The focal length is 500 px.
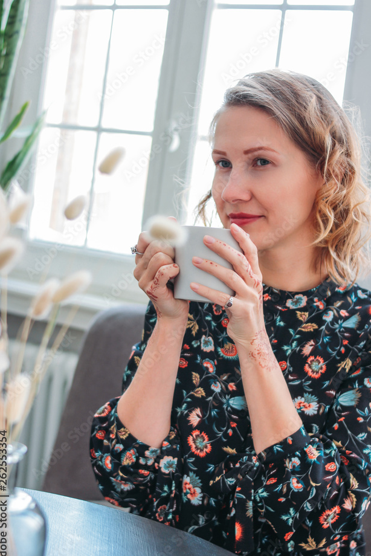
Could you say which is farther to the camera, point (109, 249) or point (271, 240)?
point (109, 249)

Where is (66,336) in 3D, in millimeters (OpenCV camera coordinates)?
(-419, 208, 1775)

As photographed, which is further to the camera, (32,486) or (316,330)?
(32,486)

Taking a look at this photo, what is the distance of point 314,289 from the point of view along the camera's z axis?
1.00 meters

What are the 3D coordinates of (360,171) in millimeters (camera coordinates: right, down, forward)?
(372, -226, 1058)

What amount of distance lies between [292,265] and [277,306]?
0.09m

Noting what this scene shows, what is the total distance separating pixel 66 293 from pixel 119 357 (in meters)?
1.00

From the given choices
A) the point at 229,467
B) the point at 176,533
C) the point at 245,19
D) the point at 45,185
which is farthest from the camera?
the point at 45,185

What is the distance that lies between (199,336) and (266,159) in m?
0.37

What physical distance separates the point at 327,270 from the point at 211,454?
422mm

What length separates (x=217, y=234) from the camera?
709 millimetres

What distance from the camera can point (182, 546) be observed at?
656 mm

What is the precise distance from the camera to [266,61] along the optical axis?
157 centimetres

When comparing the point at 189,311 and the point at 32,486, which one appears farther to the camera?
the point at 32,486

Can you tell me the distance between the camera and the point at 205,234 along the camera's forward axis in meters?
0.70

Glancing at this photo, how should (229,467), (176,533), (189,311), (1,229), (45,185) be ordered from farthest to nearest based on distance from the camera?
(45,185) → (189,311) → (229,467) → (176,533) → (1,229)

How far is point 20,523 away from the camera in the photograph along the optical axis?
15.7 inches

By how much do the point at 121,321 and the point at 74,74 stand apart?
1.11 metres

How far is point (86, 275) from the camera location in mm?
353

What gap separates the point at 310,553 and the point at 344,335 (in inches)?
14.8

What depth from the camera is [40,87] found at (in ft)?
6.42

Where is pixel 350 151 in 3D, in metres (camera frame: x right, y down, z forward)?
(0.34, -0.26, 1.02)

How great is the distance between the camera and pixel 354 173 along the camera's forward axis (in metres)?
1.02
